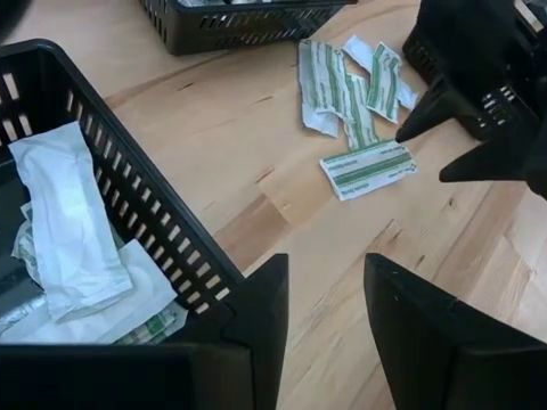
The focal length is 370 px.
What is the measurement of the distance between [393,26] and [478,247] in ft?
0.818

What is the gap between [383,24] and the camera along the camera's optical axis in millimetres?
384

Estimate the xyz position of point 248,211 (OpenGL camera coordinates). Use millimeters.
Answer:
(-15, -4, -233)

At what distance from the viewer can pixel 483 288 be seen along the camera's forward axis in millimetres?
291

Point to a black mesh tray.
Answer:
(144, 194)

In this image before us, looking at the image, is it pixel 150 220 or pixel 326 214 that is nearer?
pixel 150 220

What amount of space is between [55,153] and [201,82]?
115mm

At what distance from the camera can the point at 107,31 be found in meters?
0.243

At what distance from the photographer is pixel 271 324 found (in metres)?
0.073

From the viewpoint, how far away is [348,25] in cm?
35.6

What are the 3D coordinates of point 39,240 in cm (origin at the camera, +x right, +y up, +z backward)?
(-10.1, -1.6, -16.5)

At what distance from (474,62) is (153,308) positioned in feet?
0.664

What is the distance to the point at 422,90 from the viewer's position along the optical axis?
1.206ft

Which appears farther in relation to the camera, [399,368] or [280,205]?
[280,205]

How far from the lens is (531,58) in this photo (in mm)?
173

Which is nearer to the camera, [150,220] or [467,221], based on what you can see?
[150,220]

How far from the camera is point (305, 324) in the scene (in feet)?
0.715

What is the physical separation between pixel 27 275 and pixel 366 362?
0.188 metres
